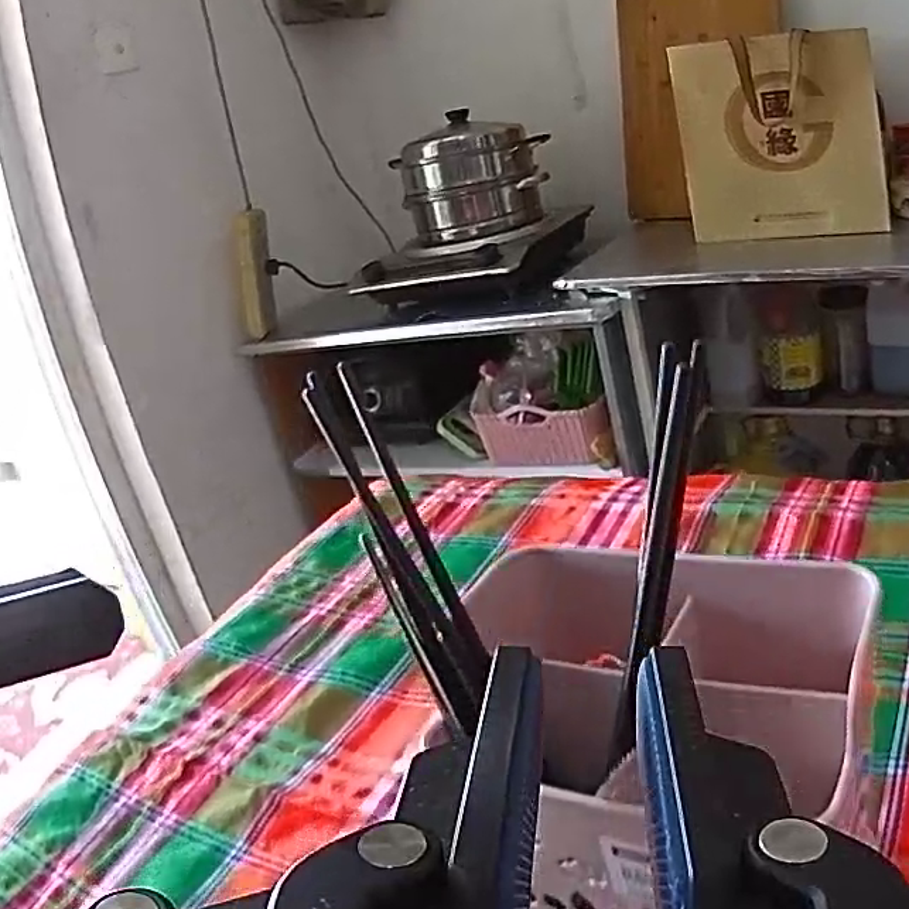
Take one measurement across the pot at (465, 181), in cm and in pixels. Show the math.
Actual size ~ 23.0 cm
Edges: (403, 187), (533, 160)
Size in pixels = sqrt((533 - 403)**2 + (187 - 160)**2) = 133 px
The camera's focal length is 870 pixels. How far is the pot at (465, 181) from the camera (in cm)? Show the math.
Depth = focal length * actual size / size in pixels = 870 * 23.0 / 133 = 150.5 cm
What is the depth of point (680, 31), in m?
1.427
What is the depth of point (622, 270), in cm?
126.4
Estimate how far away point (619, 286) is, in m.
1.231
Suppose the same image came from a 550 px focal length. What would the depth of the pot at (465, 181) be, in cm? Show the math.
Depth = focal length * actual size / size in pixels = 550 * 23.0 / 133 = 95.1 cm
